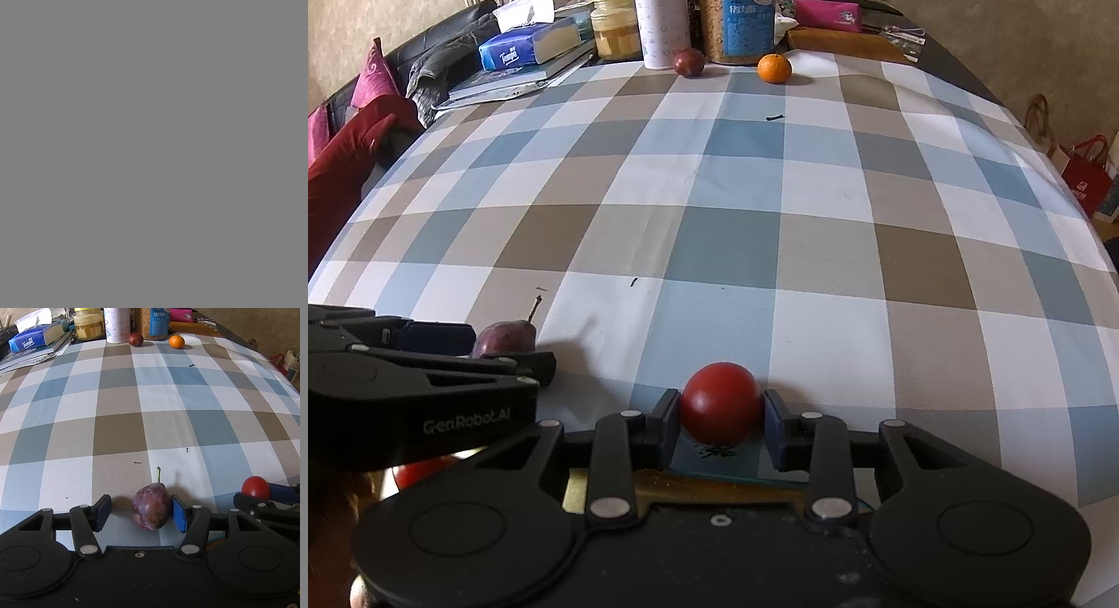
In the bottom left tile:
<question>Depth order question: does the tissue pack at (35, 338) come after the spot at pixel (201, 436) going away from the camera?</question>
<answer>yep</answer>
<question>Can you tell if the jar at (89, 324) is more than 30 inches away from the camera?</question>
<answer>nope</answer>
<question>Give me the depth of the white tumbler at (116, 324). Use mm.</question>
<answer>321 millimeters</answer>
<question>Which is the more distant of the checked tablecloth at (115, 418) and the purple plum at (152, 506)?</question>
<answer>the checked tablecloth</answer>
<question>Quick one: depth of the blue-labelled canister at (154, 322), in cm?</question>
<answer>33.3 centimeters</answer>
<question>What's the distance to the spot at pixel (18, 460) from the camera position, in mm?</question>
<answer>184 millimeters</answer>
